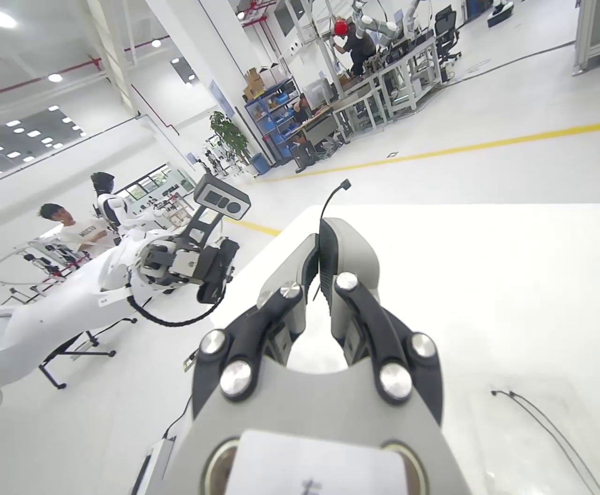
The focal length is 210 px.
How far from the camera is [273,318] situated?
2.92 inches

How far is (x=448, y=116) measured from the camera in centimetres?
279.0

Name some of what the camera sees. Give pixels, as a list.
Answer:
- zip tie [346,184]

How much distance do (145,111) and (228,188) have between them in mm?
8040

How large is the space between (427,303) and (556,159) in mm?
1801

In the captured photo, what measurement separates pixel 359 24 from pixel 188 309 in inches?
167.77

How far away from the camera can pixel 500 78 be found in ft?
9.32

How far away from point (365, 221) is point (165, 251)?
527 millimetres

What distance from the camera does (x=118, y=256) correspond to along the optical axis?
0.30m

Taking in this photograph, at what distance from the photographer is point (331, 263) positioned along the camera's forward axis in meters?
0.10

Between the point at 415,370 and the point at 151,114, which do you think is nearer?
the point at 415,370

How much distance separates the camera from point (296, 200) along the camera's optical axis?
3096 mm

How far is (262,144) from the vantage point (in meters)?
5.07

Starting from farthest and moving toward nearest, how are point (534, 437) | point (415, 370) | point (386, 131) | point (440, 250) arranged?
point (386, 131) > point (440, 250) > point (534, 437) > point (415, 370)

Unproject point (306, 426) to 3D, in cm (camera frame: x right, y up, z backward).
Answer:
(-0.3, -4.8, -5.2)

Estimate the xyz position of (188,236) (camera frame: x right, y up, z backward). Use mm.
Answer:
(-188, -7, -301)

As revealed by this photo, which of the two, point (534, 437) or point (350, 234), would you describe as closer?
point (350, 234)

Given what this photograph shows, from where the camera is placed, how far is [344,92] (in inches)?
155.14
